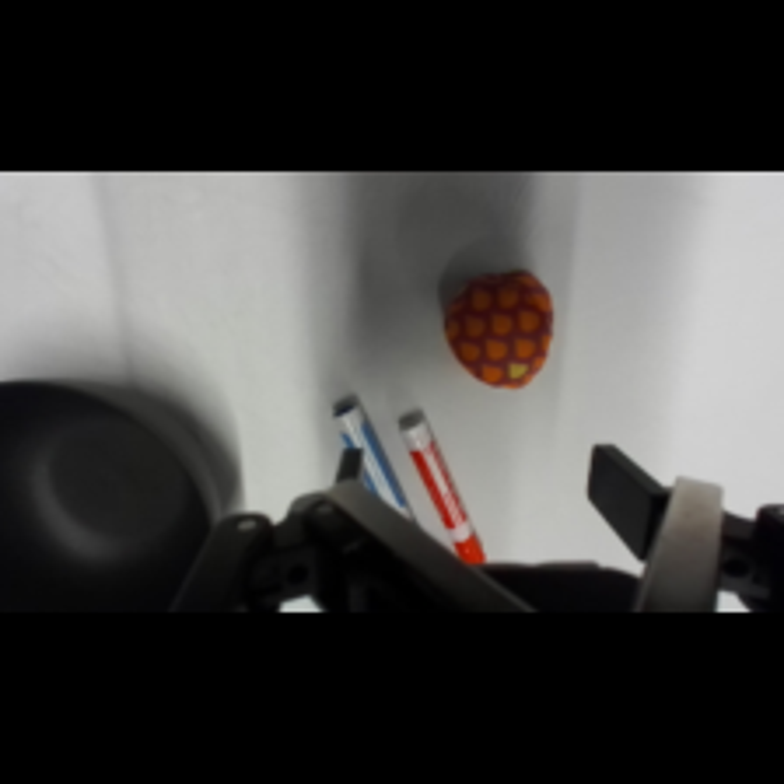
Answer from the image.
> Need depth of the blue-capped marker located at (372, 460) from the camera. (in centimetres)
The camera is 27.7 cm from the blue-capped marker located at (372, 460).
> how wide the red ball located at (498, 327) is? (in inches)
About 2.1 in.
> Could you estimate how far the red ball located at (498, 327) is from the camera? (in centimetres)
Estimated at 21.8 cm.
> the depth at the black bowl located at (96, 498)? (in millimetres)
Close to 289 mm.
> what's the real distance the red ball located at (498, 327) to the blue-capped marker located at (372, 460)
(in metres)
My estimate is 0.119 m.
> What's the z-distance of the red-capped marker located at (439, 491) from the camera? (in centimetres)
Roughly 28.4 cm from the viewpoint.
